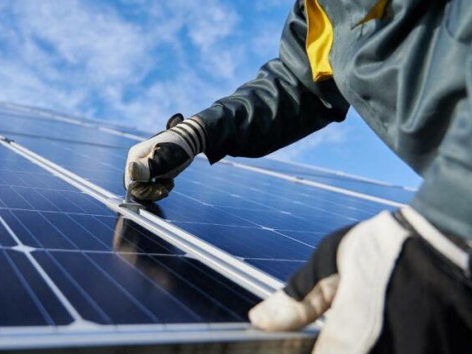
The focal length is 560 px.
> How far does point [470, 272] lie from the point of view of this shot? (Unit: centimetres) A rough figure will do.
Close to 38cm.
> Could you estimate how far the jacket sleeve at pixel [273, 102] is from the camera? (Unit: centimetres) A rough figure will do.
Its depth is about 83cm.
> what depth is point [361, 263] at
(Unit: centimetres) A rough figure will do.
42cm or so.
